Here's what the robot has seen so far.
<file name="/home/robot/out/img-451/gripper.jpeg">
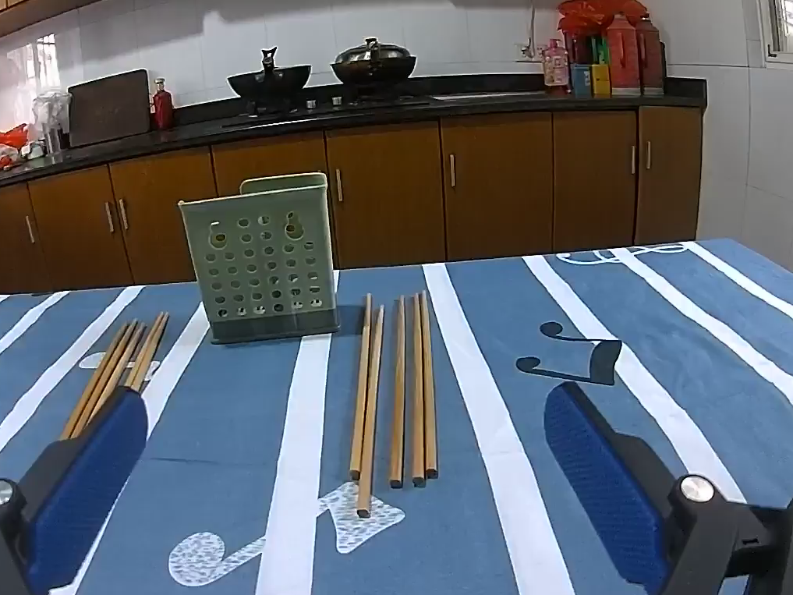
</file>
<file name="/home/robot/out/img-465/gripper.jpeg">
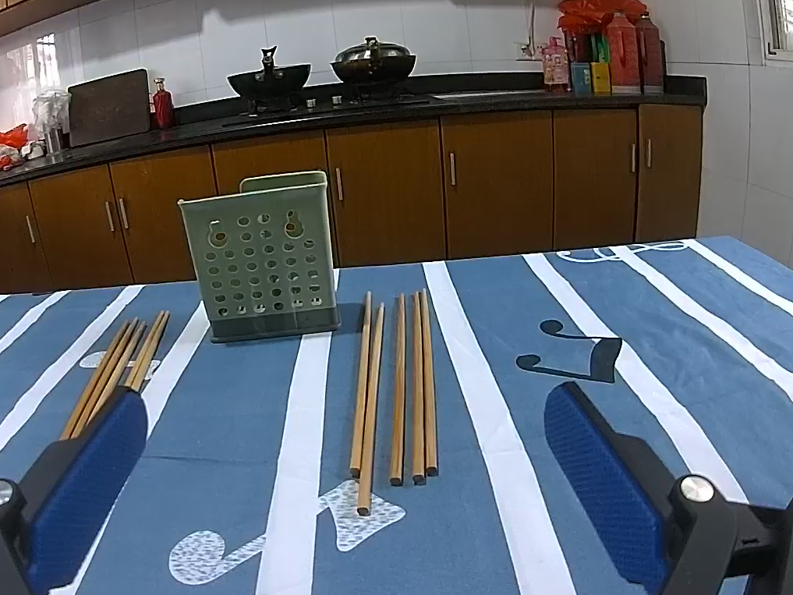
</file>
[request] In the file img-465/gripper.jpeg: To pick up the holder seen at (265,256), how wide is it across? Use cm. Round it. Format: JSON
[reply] {"value_cm": 13}
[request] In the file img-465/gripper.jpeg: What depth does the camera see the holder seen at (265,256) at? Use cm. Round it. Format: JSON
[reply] {"value_cm": 43}
